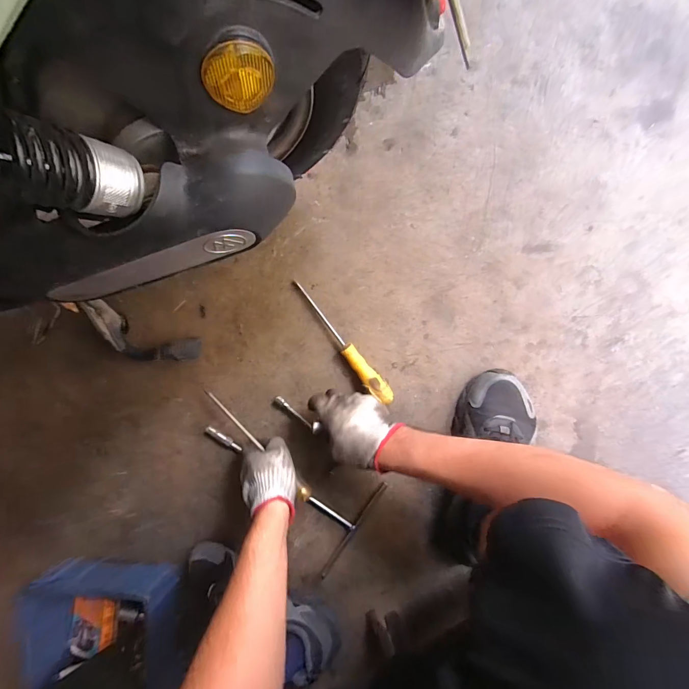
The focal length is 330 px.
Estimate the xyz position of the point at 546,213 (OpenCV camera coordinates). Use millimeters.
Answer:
(312, -203, 518)

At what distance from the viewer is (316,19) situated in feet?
0.702

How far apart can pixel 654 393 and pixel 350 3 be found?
62.8 centimetres

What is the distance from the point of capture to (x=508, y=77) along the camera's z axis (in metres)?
0.519

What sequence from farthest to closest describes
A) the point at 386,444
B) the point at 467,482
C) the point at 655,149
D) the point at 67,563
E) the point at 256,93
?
1. the point at 67,563
2. the point at 655,149
3. the point at 386,444
4. the point at 467,482
5. the point at 256,93

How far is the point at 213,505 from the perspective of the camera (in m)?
0.588

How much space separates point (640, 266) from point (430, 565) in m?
0.575

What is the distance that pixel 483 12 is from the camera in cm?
53.2

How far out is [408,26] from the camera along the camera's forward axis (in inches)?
10.19

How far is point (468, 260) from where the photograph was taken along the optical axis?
1.731 ft

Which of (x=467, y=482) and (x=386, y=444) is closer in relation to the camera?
(x=467, y=482)

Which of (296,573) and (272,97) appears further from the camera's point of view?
(296,573)

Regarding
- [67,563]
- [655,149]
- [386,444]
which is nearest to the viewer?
[386,444]

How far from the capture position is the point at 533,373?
518 millimetres

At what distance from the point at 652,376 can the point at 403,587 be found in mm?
518

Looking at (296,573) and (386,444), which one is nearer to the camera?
(386,444)

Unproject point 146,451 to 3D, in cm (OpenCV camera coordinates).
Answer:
(-35.6, 19.1, 60.0)

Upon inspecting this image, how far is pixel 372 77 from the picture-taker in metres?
0.541

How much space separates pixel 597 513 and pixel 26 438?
0.807 metres

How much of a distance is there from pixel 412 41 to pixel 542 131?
0.351m

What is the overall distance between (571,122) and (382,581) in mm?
793

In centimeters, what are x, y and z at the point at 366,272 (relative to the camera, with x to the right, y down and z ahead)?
(3.5, -11.7, 54.4)

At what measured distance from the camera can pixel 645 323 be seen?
1.664 feet
